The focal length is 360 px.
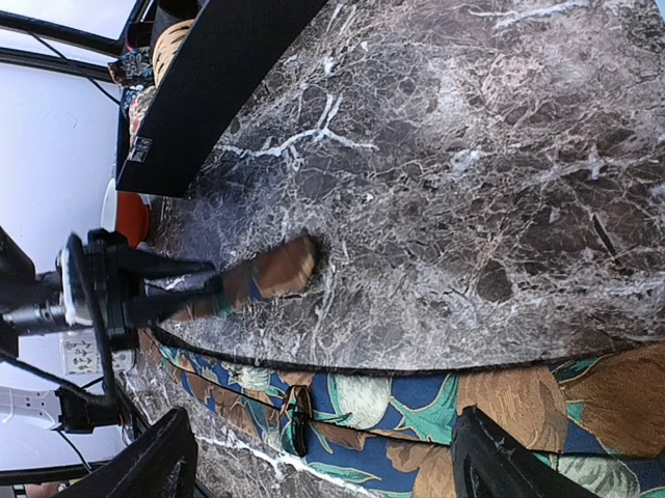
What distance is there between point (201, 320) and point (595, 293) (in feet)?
1.00

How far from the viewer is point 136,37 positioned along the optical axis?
1.113 ft

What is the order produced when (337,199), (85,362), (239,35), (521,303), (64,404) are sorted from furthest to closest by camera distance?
(64,404) → (85,362) → (239,35) → (337,199) → (521,303)

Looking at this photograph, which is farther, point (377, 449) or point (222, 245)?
point (222, 245)

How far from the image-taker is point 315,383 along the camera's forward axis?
0.642 feet

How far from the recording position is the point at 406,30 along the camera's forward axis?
0.17 metres

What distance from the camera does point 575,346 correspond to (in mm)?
107

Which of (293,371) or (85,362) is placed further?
(85,362)

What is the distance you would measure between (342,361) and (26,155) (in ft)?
2.86

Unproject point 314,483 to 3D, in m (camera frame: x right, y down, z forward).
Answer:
(-0.006, 0.154, 0.199)

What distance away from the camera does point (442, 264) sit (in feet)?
0.50

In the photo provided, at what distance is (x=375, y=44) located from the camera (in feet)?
0.60

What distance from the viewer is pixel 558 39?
4.36 inches

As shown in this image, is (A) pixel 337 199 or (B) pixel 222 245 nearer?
(A) pixel 337 199

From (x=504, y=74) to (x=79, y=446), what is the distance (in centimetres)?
102.5

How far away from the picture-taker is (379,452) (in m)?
0.16

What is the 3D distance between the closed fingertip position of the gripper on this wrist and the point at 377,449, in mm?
87

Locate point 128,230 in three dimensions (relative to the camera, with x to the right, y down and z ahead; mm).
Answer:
(-252, -24, 413)

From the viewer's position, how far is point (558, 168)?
0.378 feet

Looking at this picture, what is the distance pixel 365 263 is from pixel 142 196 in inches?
17.16

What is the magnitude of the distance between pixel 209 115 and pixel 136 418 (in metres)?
0.51

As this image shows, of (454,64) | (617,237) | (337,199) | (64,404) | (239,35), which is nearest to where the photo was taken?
(617,237)

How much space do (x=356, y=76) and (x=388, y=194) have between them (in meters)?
0.08

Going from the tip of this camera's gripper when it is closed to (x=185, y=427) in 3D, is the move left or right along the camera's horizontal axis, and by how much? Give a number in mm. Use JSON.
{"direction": "left", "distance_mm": 40}

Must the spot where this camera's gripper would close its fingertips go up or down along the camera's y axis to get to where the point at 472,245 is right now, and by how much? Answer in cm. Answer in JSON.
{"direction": "up", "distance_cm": 5.4}

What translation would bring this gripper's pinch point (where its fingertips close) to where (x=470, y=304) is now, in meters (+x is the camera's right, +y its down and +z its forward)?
(0.062, -0.029, 0.047)

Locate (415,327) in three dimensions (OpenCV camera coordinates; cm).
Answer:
(4.3, 3.6, 15.9)
